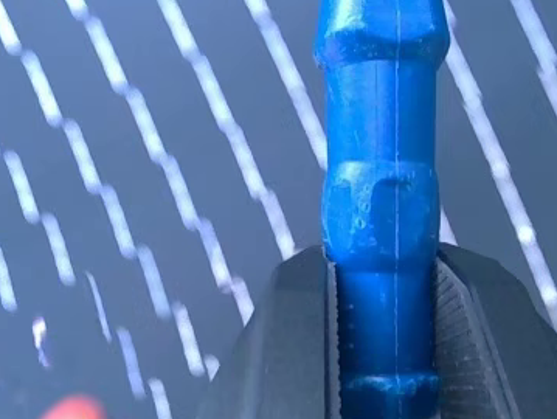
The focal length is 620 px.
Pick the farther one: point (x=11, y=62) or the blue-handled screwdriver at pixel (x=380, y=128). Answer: Point (x=11, y=62) sits farther back.
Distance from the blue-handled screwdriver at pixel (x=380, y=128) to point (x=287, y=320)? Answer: About 3.3 cm apart.
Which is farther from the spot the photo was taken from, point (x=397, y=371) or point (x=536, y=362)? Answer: I'd go with point (x=397, y=371).
